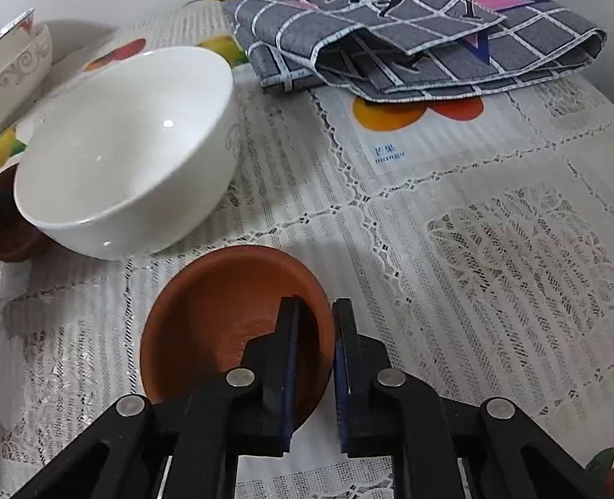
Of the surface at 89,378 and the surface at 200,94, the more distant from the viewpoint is the surface at 200,94.
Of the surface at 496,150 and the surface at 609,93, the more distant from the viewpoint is the surface at 609,93.
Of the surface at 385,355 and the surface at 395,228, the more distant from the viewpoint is the surface at 395,228.
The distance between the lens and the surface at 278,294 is 12.4 centimetres.
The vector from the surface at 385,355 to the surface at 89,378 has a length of 13.7 centimetres.
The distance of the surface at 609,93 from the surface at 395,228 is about 36.7 centimetres.
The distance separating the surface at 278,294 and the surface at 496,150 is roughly 14.1 centimetres.
